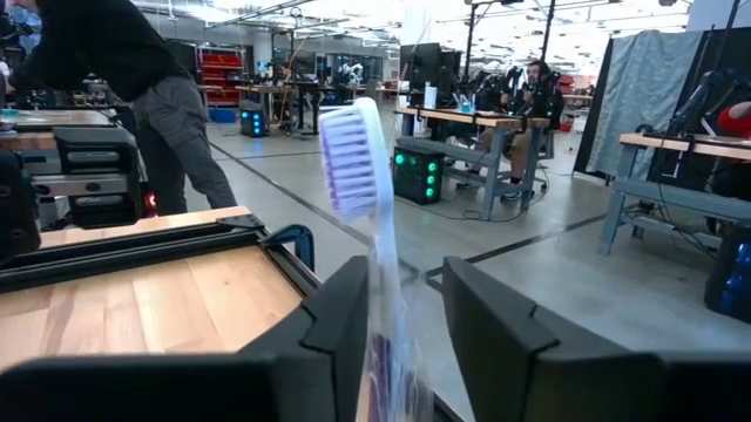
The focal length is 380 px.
**am I lined up on the toothbrush to within 1 inch**
no

